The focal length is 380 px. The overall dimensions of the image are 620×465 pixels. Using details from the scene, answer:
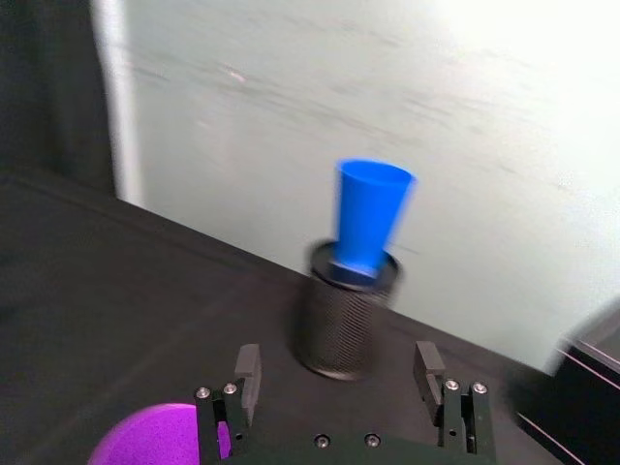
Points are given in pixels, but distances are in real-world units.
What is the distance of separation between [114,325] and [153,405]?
0.337ft

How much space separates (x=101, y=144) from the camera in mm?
857

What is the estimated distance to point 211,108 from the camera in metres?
0.803

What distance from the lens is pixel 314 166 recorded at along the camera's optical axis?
2.385 ft

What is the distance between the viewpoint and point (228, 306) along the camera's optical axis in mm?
406

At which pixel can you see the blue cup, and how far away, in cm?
[368,219], 30.2 cm

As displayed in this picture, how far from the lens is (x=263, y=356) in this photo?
1.149ft

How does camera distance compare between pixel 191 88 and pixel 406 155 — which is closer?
pixel 406 155

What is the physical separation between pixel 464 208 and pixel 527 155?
0.119 metres

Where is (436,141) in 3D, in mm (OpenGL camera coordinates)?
(201, 145, -603)

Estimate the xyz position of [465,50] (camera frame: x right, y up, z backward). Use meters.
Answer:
(0.223, 0.261, -0.541)

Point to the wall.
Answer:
(543, 58)

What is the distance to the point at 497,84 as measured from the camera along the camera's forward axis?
0.536 meters

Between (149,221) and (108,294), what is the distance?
17.5 centimetres

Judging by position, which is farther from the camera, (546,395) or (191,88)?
(191,88)

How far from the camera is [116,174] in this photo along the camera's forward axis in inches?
36.51

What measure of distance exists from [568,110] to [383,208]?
387 millimetres

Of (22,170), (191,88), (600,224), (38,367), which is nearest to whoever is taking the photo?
(38,367)

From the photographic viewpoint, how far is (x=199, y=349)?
0.347m
